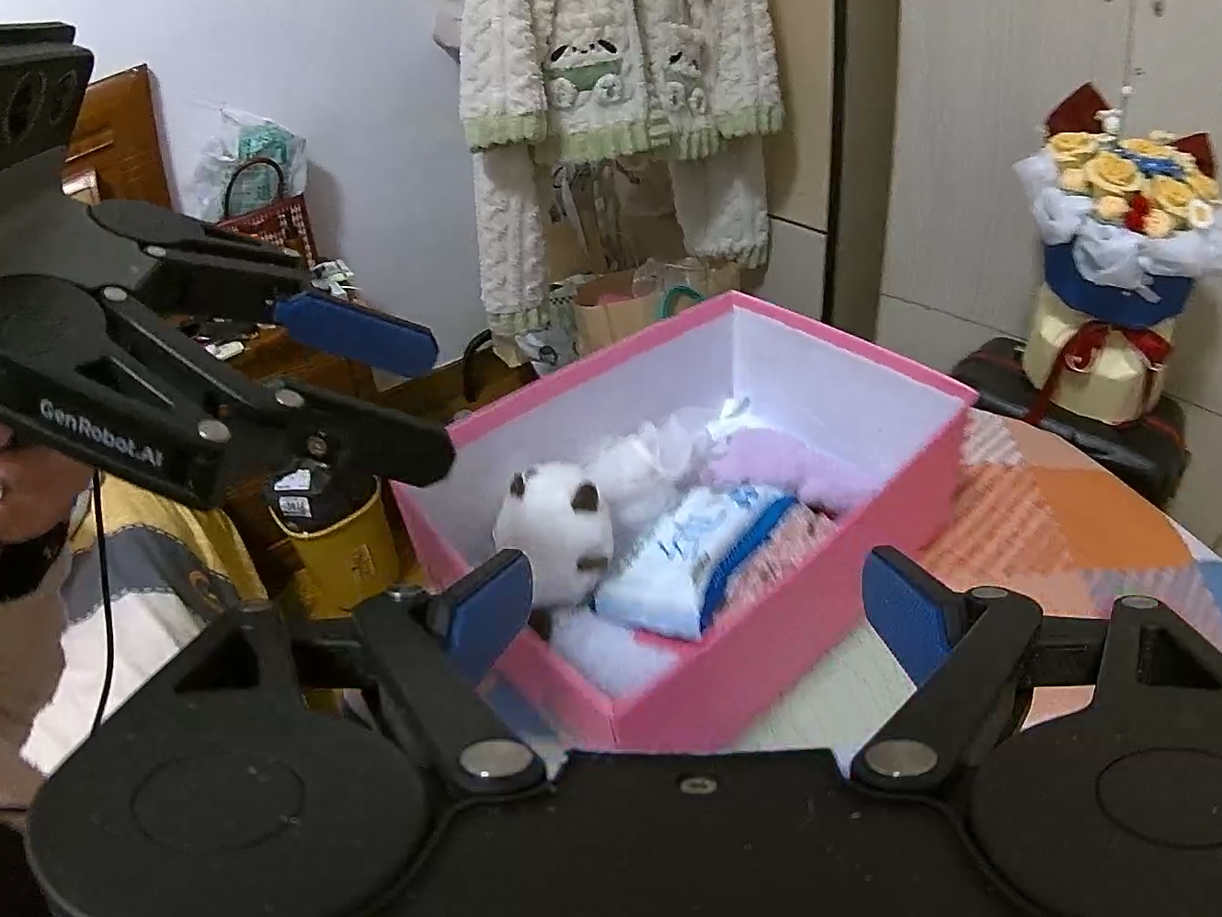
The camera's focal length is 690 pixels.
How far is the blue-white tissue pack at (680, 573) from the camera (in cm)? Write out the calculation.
Real size ≈ 11.5 cm
Edges: (634, 628), (755, 485)
Apparent size = √((755 − 634)² + (628 − 485)²) = 187 px
Depth = focal length × real size / apparent size = 690 × 11.5 / 187 = 42.4 cm
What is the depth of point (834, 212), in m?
0.893
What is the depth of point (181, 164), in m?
1.074
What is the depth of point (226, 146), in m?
1.070
